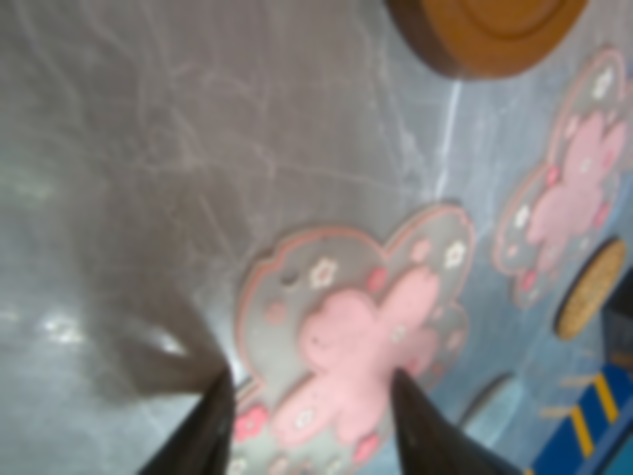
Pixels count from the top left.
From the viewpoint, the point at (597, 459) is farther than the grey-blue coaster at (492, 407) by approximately 298 millimetres.
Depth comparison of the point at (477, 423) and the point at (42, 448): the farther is the point at (477, 423).
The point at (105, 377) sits 75 millimetres from the camera.
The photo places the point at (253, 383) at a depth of 101 millimetres.
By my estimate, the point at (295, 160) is 78 millimetres from the camera.
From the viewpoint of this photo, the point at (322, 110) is 77 millimetres away.
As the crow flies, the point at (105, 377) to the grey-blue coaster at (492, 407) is 294 millimetres.
